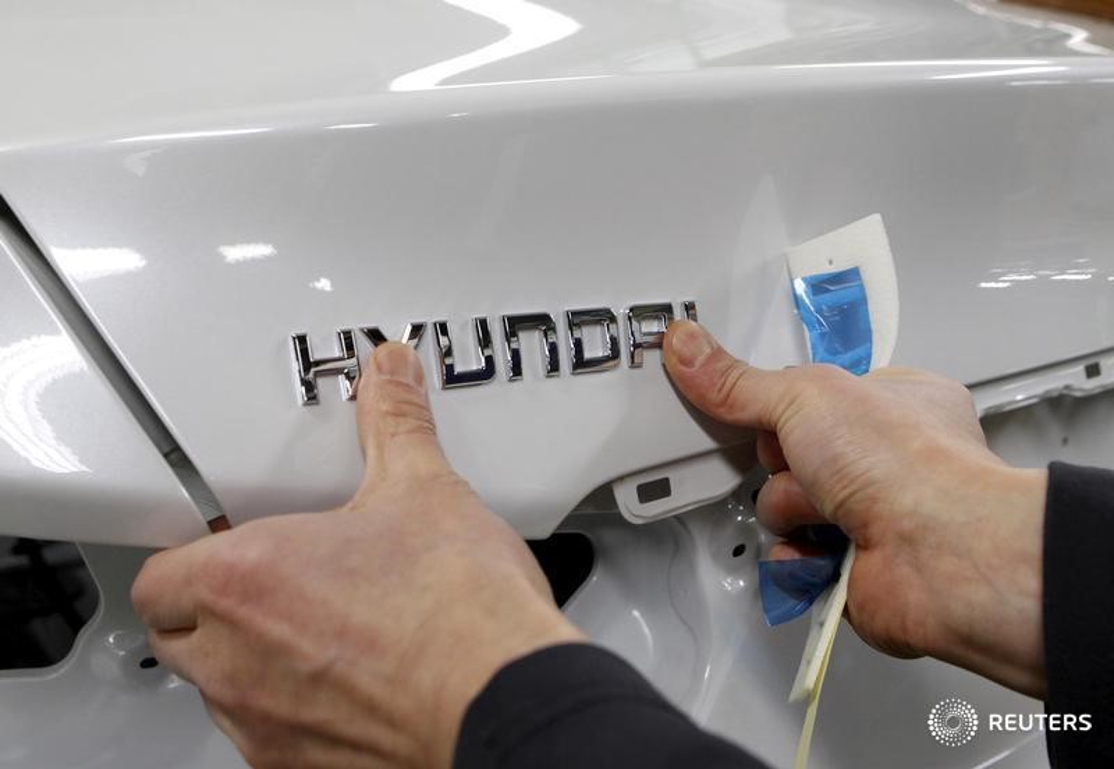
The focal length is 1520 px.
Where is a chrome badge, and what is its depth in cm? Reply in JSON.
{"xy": [482, 346], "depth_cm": 65.6}
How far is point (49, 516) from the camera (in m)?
0.603
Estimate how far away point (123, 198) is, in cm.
61.6
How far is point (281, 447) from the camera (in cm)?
62.9
